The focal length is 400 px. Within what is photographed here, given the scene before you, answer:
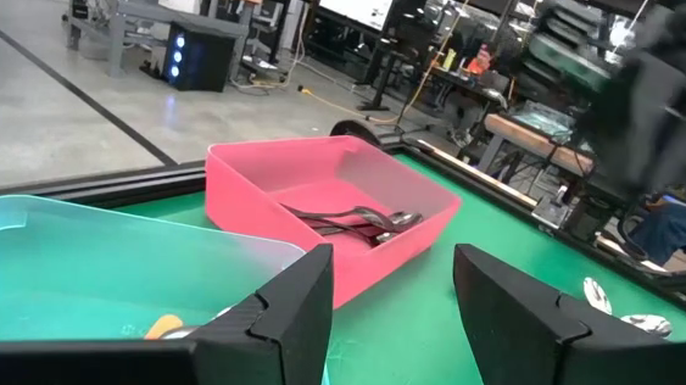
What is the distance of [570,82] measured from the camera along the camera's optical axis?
0.248 metres

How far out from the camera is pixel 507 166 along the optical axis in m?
2.593

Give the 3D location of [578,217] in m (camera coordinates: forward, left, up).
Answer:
(0.655, -0.402, -0.043)

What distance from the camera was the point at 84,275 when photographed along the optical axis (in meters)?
0.256

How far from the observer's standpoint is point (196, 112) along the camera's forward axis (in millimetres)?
2697

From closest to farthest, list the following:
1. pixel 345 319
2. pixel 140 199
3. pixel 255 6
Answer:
1. pixel 345 319
2. pixel 140 199
3. pixel 255 6

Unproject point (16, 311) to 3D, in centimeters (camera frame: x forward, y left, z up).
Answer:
(23.9, 19.3, -7.0)

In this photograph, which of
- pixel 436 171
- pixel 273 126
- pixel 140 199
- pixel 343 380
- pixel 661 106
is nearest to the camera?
pixel 661 106

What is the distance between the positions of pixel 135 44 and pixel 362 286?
127.73 inches

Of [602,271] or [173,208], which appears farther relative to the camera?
[602,271]

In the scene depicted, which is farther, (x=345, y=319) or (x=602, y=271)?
(x=602, y=271)

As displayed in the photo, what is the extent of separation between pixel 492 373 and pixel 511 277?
2.0 centimetres

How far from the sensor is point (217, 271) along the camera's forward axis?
0.268 metres

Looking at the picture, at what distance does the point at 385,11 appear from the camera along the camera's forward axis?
185.45 inches

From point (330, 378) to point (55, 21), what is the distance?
4.196 metres

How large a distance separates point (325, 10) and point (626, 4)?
3312 millimetres

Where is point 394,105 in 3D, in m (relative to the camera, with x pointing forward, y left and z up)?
(4.679, -0.611, 1.036)

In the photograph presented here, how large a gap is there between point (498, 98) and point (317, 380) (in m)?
3.774

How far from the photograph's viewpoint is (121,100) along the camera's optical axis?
2456mm

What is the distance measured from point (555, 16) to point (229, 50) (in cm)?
322.8

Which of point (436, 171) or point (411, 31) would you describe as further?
point (411, 31)

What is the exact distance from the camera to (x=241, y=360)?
1.76 inches

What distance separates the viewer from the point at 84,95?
2.346m
